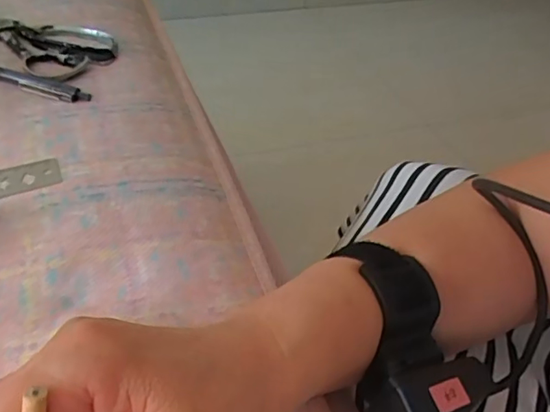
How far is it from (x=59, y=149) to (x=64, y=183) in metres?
0.036

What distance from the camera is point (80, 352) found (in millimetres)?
176

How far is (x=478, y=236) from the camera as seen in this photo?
302mm

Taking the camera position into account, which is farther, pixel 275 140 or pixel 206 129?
pixel 275 140

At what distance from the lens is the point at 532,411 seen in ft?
1.120

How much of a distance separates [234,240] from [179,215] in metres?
0.039

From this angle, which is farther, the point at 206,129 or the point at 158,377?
the point at 206,129

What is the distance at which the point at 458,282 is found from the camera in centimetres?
28.2

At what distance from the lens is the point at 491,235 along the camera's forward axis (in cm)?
30.6

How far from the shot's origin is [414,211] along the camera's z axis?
0.319m

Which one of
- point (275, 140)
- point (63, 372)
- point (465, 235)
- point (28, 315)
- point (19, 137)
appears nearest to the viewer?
point (63, 372)

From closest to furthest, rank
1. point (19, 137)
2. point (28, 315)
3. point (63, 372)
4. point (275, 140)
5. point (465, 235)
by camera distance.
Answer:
point (63, 372) → point (28, 315) → point (465, 235) → point (19, 137) → point (275, 140)

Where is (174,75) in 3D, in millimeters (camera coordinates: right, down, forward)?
(-94, -123, 477)

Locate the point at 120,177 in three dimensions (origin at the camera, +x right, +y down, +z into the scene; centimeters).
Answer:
(-10.2, -1.9, 33.7)

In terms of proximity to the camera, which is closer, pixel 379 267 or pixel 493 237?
pixel 379 267

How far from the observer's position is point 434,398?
0.248 m

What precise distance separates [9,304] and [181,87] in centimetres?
25.8

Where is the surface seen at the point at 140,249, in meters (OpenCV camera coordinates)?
(-0.079, 0.025, 0.300)

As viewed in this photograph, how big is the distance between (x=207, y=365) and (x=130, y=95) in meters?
0.280

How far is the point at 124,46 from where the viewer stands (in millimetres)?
479

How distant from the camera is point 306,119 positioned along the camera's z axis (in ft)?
4.783

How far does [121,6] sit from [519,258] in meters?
0.462

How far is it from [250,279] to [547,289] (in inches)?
6.91
